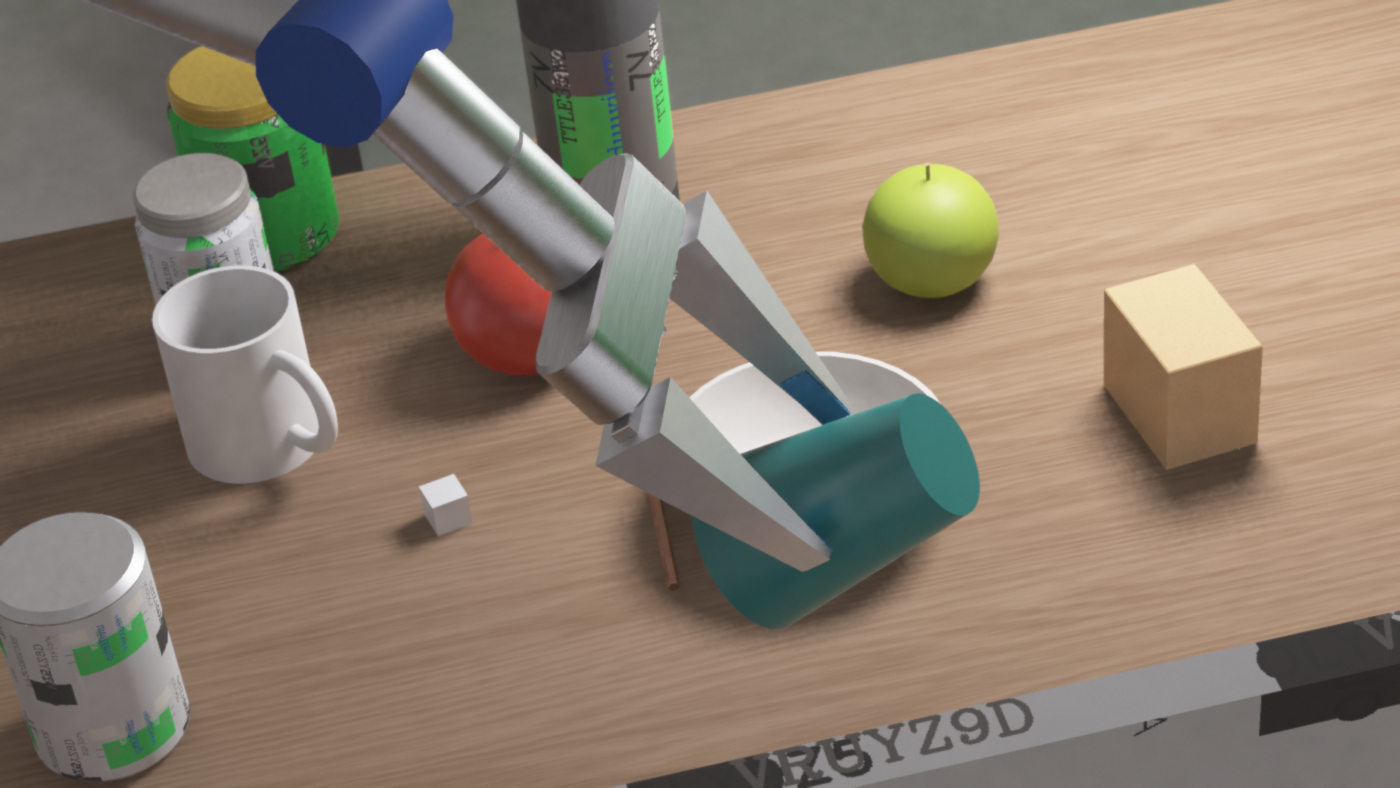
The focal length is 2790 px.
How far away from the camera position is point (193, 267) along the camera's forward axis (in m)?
1.49

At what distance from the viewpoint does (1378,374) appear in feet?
4.78

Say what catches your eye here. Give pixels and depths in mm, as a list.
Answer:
- box (1181,366): 1373 mm
- mug (244,386): 1426 mm

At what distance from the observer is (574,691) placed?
1326mm

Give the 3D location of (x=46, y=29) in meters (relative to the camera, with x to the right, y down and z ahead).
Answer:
(-0.826, -0.461, 3.532)

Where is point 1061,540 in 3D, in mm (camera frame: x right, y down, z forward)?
(178, 72, 1378)

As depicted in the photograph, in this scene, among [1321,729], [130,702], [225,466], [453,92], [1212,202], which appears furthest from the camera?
[1212,202]

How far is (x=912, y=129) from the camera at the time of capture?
1667mm

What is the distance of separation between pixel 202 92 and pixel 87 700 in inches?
16.39

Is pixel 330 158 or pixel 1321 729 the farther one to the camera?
pixel 330 158

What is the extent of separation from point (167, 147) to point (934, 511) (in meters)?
2.28

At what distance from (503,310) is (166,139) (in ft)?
6.36

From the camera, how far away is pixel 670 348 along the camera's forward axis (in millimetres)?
1523

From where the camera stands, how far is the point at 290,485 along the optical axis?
4.793 feet

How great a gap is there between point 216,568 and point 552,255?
390 mm

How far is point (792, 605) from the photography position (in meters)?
1.21

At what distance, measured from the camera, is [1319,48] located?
1.70 meters
